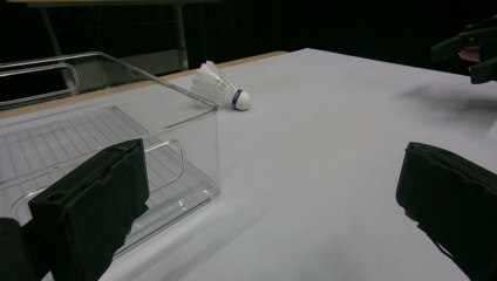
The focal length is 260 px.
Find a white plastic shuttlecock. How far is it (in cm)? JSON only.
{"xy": [212, 87], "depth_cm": 34.9}
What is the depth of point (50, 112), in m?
0.348
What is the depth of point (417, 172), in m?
0.080
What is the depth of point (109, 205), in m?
0.066
